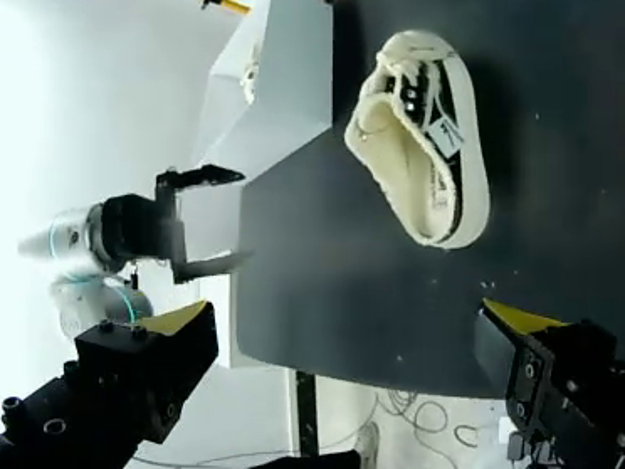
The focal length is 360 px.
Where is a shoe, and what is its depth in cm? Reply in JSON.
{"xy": [422, 105], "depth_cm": 31.6}
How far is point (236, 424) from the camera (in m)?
1.421
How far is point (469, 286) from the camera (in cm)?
31.7
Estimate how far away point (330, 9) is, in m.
0.661
